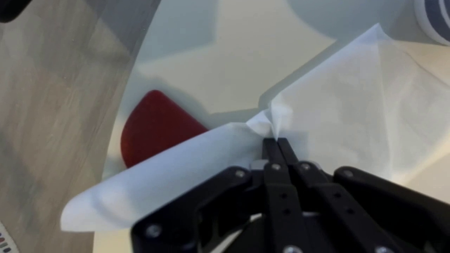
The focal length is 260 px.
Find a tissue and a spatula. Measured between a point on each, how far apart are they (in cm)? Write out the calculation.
Tissue: pixel (203, 161), depth ≈ 16.6 cm
Spatula: pixel (158, 128), depth ≈ 17.0 cm
Difference across the image ≈ 3.7 cm
Depth difference = 17.0 − 16.6 = 0.4 cm
Total distance = √(difference across the image² + depth difference²) = √(3.7² + 0.4²) = 3.7 cm
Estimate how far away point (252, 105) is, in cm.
17.8
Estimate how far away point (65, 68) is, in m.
0.977
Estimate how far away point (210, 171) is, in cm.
16.8
